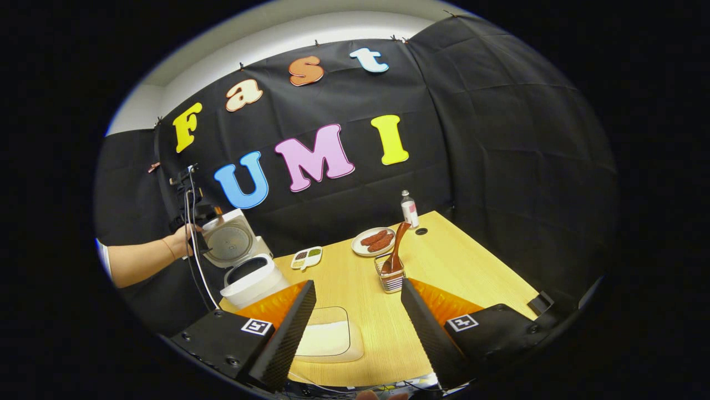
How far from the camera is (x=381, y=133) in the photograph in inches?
34.73

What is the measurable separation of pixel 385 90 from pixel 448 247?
96.5cm

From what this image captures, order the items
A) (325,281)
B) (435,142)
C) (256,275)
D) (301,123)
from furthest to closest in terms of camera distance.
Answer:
(435,142)
(301,123)
(325,281)
(256,275)

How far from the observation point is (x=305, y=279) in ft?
2.162

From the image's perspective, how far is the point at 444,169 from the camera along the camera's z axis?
3.238ft

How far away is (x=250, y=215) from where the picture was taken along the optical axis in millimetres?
885

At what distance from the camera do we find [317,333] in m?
0.342

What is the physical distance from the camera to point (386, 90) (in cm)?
81.8

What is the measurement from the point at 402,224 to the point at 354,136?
0.610 m

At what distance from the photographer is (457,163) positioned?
923 mm

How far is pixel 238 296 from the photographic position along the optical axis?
0.386 metres

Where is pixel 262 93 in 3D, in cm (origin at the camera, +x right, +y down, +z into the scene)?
(-53.5, -71.1, 71.1)

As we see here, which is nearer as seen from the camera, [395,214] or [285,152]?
[285,152]

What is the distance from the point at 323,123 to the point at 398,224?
0.699m

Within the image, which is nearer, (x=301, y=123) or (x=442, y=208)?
(x=301, y=123)

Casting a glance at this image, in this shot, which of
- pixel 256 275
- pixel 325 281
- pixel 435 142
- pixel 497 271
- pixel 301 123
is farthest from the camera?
pixel 435 142

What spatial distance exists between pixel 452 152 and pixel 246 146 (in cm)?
118.8

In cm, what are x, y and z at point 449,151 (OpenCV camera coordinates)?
(56.7, -36.9, 94.7)

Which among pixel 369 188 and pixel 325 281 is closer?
pixel 325 281

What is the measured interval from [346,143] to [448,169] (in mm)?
647

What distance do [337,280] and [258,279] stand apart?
0.292m

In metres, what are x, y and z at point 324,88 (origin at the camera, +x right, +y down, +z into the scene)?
(-0.177, -0.725, 0.771)

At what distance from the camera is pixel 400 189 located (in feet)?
3.206
